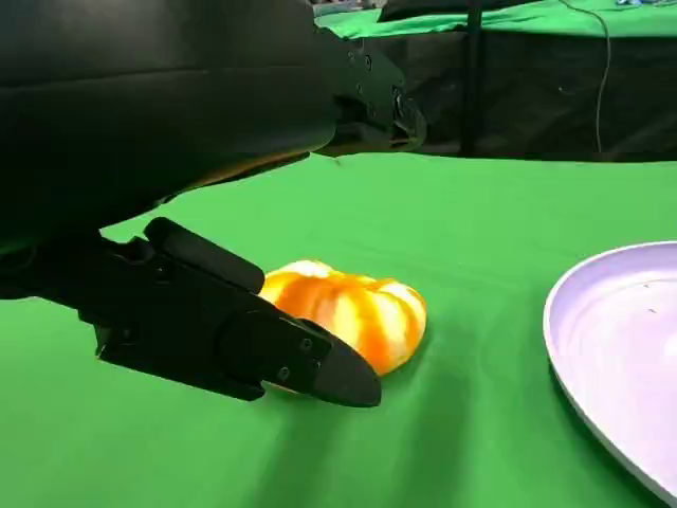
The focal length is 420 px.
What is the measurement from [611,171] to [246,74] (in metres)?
0.44

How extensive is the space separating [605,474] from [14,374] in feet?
1.10

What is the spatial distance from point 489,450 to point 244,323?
0.14 m

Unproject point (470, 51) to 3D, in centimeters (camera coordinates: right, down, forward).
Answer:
(22.3, -36.4, 73.4)

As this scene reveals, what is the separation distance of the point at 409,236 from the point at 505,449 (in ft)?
0.64

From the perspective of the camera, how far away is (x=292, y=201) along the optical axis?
1.452 ft

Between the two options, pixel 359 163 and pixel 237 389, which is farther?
pixel 359 163

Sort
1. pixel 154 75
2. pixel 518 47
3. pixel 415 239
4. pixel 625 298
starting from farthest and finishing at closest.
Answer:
pixel 518 47, pixel 415 239, pixel 625 298, pixel 154 75

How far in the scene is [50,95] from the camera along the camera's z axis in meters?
0.05

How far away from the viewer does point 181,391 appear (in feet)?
0.77

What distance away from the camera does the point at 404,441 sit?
0.19m

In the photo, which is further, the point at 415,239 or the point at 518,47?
the point at 518,47

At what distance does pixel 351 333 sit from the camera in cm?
19.3

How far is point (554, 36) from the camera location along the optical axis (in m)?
0.69

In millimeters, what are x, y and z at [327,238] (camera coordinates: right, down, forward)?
(-15, -15, 363)

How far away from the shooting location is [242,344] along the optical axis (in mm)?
97

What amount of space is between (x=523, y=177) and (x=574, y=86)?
429 millimetres

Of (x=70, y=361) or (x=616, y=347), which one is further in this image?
(x=70, y=361)

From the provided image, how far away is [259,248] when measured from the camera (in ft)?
1.19

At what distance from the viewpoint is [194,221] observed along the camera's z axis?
436mm

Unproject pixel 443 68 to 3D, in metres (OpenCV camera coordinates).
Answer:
(0.184, -0.347, 0.765)

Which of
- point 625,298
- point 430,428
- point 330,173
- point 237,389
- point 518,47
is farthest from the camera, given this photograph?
point 518,47

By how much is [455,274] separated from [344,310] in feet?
0.41
